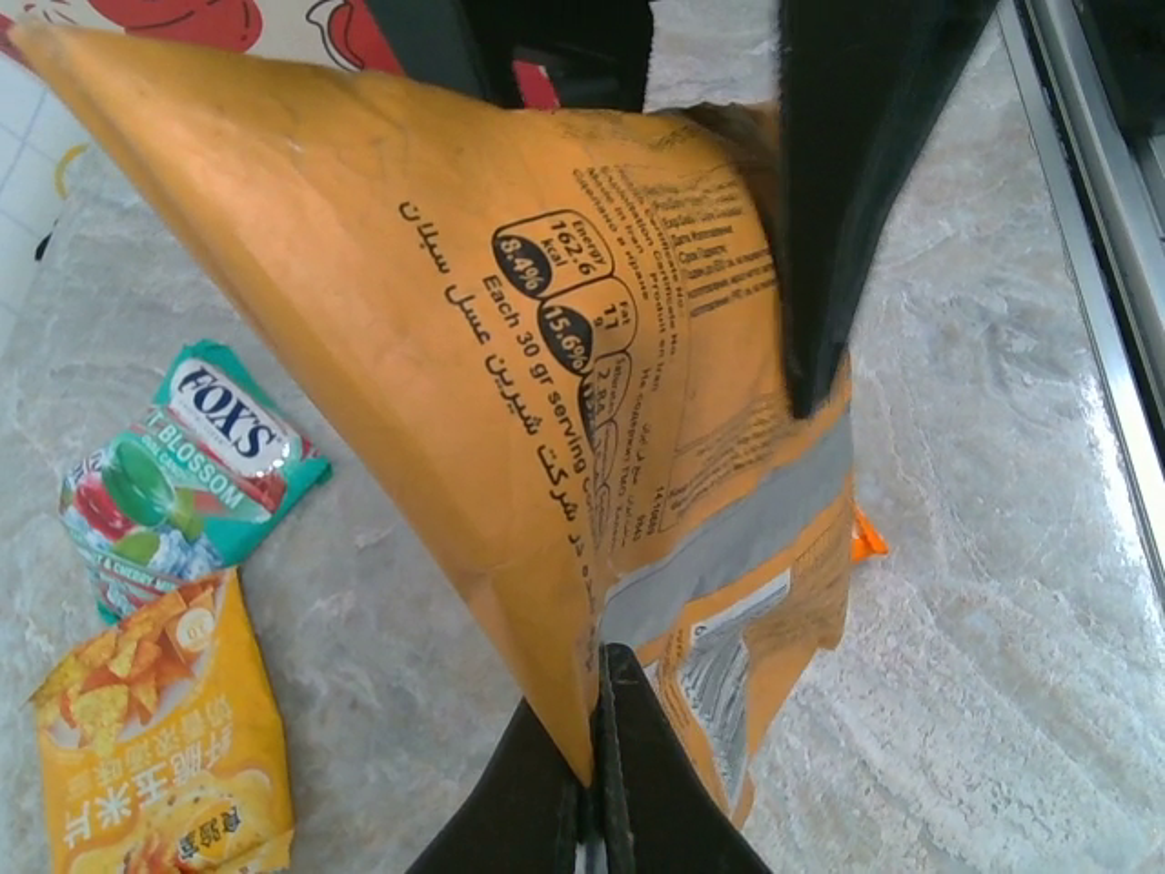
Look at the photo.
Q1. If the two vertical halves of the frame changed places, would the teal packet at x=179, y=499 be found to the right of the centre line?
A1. yes

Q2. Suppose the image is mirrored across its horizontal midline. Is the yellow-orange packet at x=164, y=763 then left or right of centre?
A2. left

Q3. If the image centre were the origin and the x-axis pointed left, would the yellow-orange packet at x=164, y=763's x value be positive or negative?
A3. positive

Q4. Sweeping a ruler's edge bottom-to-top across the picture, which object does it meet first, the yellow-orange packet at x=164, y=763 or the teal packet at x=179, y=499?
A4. the yellow-orange packet

